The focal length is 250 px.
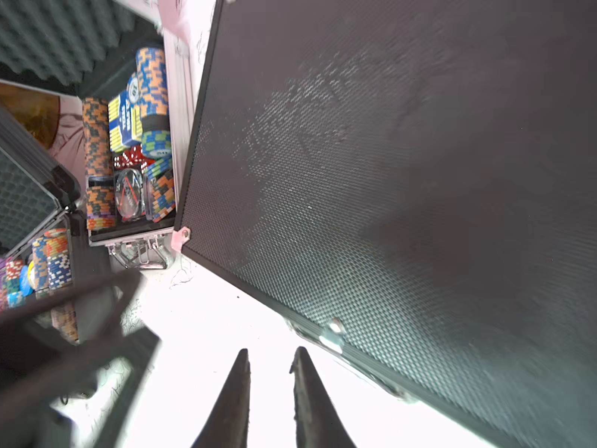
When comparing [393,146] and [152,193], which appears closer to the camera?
[393,146]

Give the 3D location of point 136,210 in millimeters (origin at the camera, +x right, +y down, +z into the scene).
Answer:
(-205, -16, 295)

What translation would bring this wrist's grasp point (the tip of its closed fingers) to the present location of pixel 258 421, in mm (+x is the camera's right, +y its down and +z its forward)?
(-29, 128, 145)

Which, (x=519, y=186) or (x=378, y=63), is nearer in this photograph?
(x=519, y=186)

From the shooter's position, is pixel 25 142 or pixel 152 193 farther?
pixel 25 142

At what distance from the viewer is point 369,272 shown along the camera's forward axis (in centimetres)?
13.5

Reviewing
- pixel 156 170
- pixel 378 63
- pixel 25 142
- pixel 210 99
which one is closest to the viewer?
pixel 378 63

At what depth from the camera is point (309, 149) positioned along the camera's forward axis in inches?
5.90

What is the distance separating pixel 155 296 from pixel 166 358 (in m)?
0.074

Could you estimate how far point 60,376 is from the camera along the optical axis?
8.2 centimetres

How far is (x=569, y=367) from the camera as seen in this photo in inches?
4.12

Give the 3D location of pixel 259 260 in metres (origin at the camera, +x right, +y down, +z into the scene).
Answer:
(-0.027, 0.023, 0.166)

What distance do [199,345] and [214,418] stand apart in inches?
9.79

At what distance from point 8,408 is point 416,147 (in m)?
0.182

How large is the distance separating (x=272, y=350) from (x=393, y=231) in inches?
6.49

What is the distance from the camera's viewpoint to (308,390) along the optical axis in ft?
0.242

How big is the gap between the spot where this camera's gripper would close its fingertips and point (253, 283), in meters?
0.077

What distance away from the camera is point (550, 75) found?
10.6 cm

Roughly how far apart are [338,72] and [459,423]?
0.167m

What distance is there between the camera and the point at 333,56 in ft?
0.469

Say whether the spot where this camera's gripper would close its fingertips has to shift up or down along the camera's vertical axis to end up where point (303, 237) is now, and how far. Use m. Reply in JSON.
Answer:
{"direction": "up", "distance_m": 0.042}

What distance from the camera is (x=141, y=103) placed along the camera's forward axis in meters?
0.254

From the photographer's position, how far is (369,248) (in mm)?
135

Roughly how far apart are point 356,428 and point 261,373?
3.55 inches

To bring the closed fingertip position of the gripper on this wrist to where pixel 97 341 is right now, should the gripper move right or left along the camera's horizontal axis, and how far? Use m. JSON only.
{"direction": "left", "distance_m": 0.070}

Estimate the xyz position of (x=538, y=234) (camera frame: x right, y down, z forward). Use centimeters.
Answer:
(9.2, 0.4, 10.8)

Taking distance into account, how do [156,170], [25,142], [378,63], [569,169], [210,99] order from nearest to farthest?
1. [569,169]
2. [378,63]
3. [210,99]
4. [156,170]
5. [25,142]
